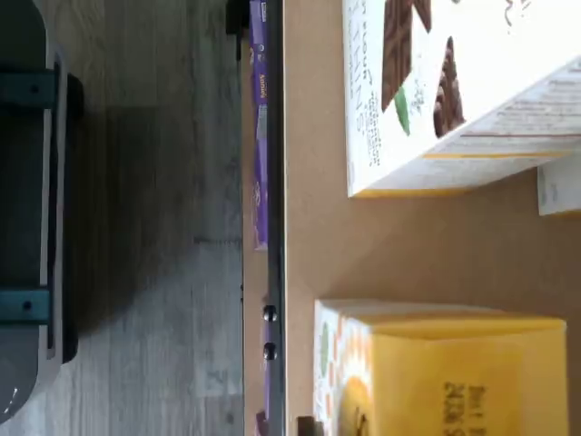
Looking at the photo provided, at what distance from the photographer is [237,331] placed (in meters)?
0.969

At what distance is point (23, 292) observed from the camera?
58.7cm

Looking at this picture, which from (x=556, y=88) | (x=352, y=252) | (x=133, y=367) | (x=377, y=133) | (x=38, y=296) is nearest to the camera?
(x=556, y=88)

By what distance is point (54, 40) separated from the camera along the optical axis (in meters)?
0.665

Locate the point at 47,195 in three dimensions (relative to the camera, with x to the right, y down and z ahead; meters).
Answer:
(-0.290, -0.037, 0.638)

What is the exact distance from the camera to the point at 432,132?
0.148 meters

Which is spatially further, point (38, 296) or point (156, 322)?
point (156, 322)

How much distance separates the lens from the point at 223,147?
1.002 m

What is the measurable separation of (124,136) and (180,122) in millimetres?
101

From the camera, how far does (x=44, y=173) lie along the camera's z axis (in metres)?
0.633

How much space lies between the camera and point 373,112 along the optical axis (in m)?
0.204

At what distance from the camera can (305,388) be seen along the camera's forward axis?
24.8 cm

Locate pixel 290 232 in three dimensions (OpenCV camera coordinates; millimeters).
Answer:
(-4, 2, 253)

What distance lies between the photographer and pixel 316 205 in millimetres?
256

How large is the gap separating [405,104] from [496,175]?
59mm

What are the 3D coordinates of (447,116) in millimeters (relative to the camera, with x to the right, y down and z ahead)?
(37, -28, 138)

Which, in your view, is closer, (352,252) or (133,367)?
(352,252)

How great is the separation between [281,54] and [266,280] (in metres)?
0.664

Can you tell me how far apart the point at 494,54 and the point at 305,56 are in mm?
161

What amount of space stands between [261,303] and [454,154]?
767mm

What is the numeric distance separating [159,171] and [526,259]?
0.809 metres

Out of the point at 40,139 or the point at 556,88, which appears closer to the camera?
the point at 556,88

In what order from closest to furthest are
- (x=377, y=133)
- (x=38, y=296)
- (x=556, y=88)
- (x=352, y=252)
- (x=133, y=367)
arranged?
1. (x=556, y=88)
2. (x=377, y=133)
3. (x=352, y=252)
4. (x=38, y=296)
5. (x=133, y=367)
